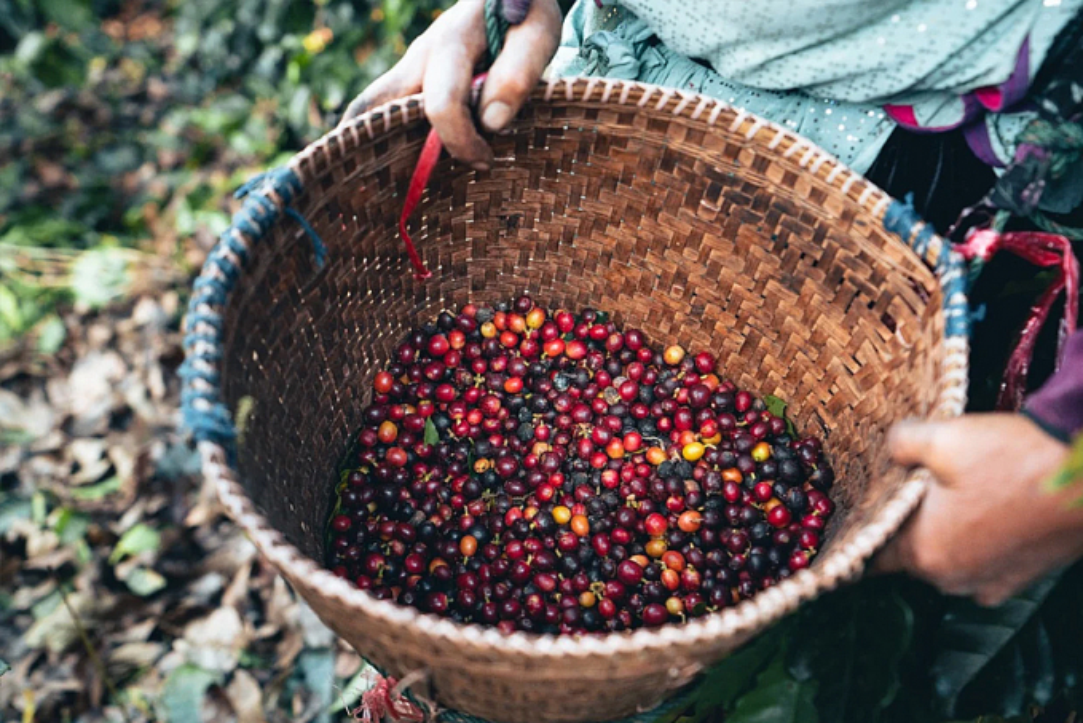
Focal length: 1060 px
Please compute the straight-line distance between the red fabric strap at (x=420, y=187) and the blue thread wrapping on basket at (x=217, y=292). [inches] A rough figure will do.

5

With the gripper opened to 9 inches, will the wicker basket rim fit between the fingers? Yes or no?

No.

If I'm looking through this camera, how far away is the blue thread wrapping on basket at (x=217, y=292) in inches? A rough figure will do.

19

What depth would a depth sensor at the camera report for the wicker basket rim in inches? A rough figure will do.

16

